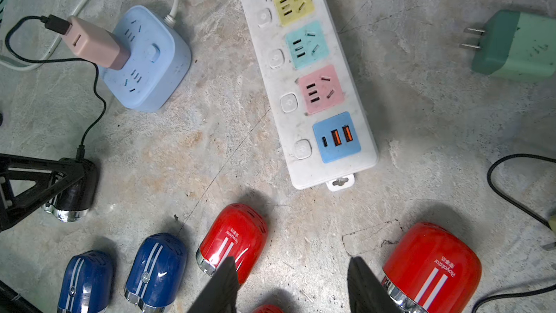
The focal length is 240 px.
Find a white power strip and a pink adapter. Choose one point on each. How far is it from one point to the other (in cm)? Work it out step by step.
White power strip: at (304, 54), depth: about 21.9 cm
Pink adapter: at (94, 43), depth: about 23.8 cm
Gap across the image: about 21.0 cm
Depth gap = 23.8 - 21.9 = 1.9 cm
Distance = sqrt(gap across the image^2 + depth gap^2) = sqrt(21.0^2 + 1.9^2) = 21.1 cm
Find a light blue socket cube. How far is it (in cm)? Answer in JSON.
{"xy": [153, 62], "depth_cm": 26.3}
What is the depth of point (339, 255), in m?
0.224
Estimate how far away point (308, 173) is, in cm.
20.8
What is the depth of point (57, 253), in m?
0.328
